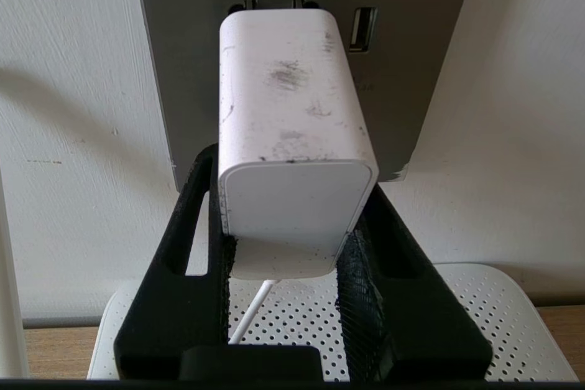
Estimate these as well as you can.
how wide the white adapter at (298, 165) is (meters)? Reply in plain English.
I'd estimate 0.030 m.
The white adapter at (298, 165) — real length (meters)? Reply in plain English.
Somewhere around 0.071 m.
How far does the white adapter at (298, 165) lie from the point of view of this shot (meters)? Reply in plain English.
Its depth is about 0.078 m.
